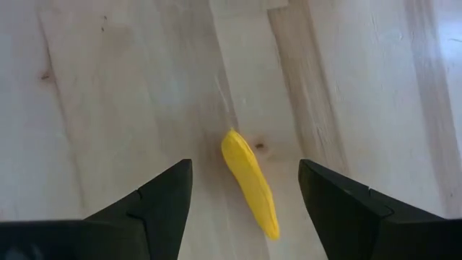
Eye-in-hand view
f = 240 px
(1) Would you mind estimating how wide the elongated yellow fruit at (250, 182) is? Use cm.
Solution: 1.4 centimeters.
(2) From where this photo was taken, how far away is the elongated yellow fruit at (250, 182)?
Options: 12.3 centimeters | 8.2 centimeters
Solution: 12.3 centimeters
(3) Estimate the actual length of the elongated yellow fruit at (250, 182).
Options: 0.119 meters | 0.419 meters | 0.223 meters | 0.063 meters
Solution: 0.063 meters
